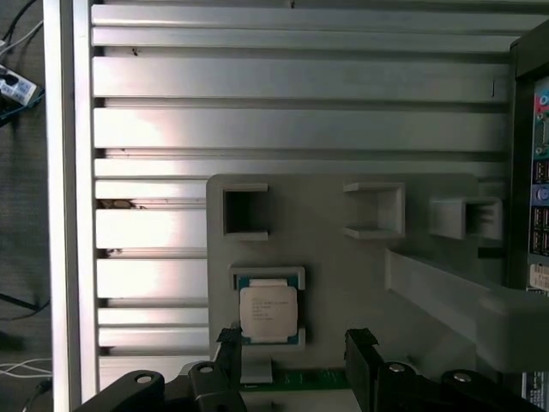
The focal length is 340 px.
Estimate how far from the lens the spot at <333, 361> is. Use mm. Answer in JSON. -> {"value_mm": 271}
The spot at <413, 112> is how far from the camera in mm? Answer in JSON. -> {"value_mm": 271}
depth from camera for the spot at <453, 192>
Use mm. Answer in JSON. -> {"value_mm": 269}
whats closer to the camera the spot at <525, 324> or the spot at <515, 278>
Answer in JSON. -> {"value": "spot at <525, 324>"}
Check whether the distance from the camera to the spot at <93, 76> is below 200mm. Answer in JSON. -> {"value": false}
How far is it from the spot at <333, 361> over to the spot at <453, 192> in mm? Answer in JSON. -> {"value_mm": 166}
